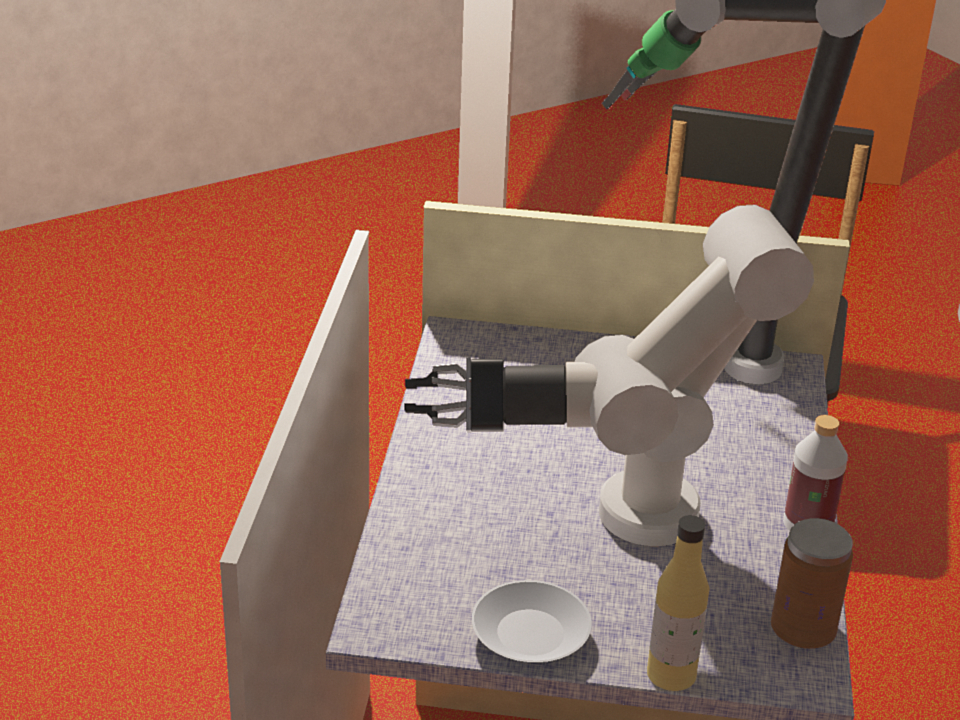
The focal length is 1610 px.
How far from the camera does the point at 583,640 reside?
1.950 meters

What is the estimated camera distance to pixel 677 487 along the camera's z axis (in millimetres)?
2136

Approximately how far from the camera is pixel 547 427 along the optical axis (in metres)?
2.362

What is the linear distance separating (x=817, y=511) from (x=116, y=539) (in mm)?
1821

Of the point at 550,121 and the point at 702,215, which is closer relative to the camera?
the point at 702,215

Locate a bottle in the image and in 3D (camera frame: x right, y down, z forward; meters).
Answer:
[680,611], at (0.230, 0.289, 1.850)

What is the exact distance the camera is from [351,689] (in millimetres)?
2872

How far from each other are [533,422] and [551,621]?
25.3cm

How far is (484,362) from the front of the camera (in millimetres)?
1976

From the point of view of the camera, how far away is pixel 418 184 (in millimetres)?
4918

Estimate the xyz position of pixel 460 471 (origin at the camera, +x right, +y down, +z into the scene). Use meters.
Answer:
(-0.027, 0.157, 2.265)

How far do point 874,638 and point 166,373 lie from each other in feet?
5.976

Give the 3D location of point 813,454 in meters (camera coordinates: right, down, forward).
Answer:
(0.436, 0.124, 2.106)

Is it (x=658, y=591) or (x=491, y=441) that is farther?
(x=491, y=441)

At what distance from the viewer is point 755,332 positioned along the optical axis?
8.015ft

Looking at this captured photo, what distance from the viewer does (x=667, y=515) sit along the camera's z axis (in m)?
2.142

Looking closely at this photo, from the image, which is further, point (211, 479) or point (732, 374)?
point (211, 479)

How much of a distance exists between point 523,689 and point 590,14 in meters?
3.729
